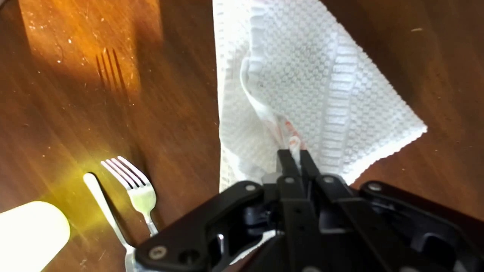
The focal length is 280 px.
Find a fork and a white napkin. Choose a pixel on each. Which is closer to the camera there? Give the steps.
Fork: at (140, 190), depth ≈ 26.5 cm
White napkin: at (295, 67), depth ≈ 18.9 cm
Depths: 18.9 < 26.5
Closer: white napkin
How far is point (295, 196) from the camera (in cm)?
11.1
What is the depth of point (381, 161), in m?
0.22
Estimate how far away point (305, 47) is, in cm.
18.5
